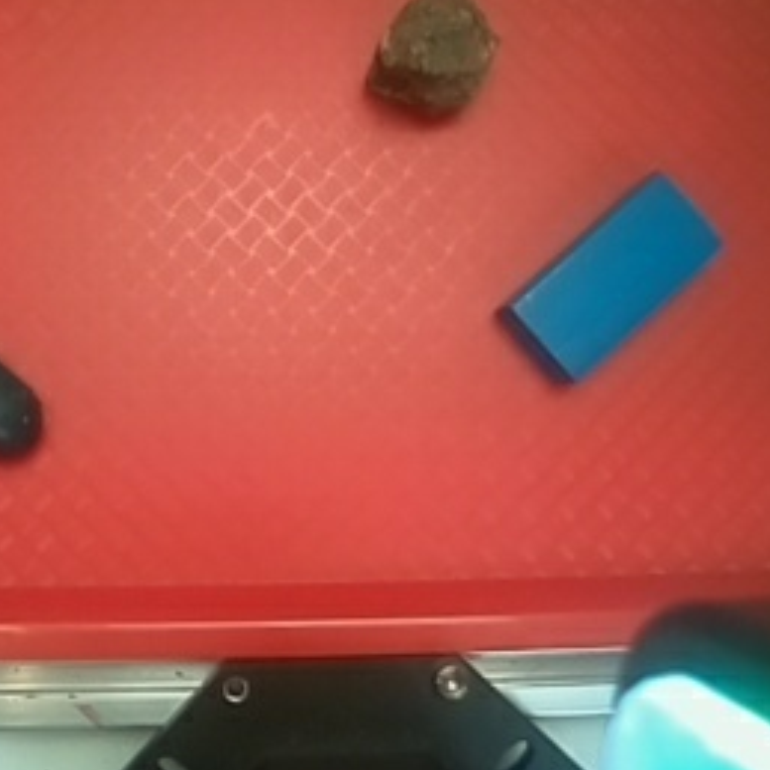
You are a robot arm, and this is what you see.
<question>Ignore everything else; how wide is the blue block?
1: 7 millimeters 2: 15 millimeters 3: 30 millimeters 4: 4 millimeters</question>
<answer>3</answer>
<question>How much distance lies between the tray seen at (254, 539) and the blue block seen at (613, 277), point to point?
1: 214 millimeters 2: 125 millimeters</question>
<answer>2</answer>
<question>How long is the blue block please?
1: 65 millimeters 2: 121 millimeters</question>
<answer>1</answer>
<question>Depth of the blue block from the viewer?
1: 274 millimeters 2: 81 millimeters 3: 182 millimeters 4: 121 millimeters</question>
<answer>1</answer>
